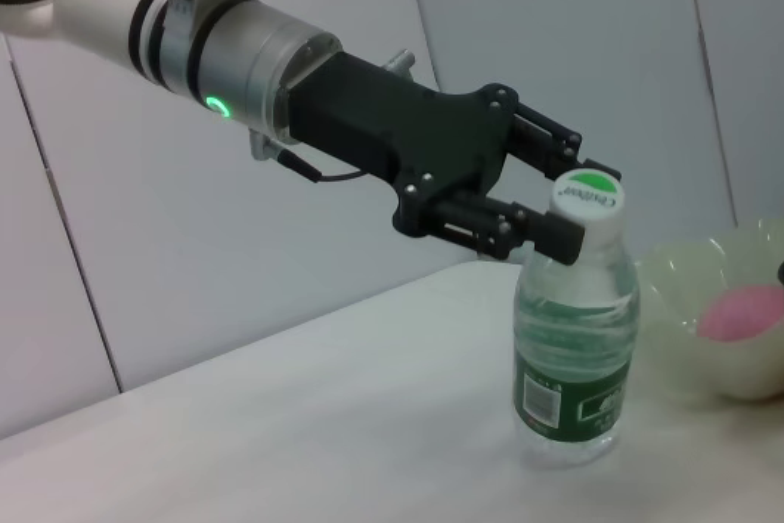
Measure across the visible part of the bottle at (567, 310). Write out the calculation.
Real span ≈ 5.8 cm
Endpoints: (514, 306), (638, 317)
Apparent span = √((638 − 514)² + (317 − 306)²) = 124 px
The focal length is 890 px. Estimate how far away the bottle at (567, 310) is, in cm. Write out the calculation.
Depth = focal length × real span ÷ apparent span = 890 × 5.8 ÷ 124 = 41.6 cm
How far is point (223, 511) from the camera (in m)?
0.522
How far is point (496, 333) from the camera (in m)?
0.729
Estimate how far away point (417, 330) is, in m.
0.791
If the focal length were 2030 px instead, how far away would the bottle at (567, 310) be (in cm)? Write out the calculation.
Depth = focal length × real span ÷ apparent span = 2030 × 5.8 ÷ 124 = 95.0 cm
